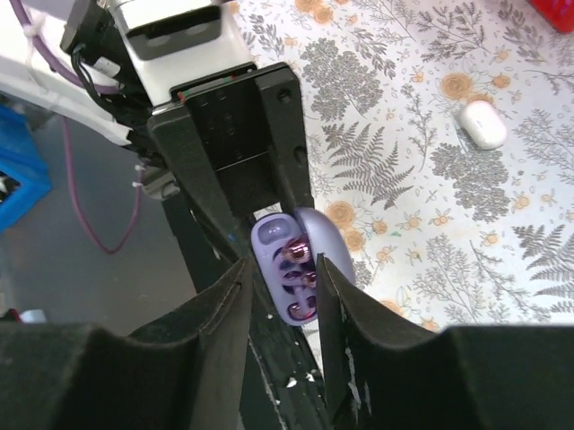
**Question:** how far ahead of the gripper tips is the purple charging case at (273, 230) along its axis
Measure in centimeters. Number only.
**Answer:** 3.8

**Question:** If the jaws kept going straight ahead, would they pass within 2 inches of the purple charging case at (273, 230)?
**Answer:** yep

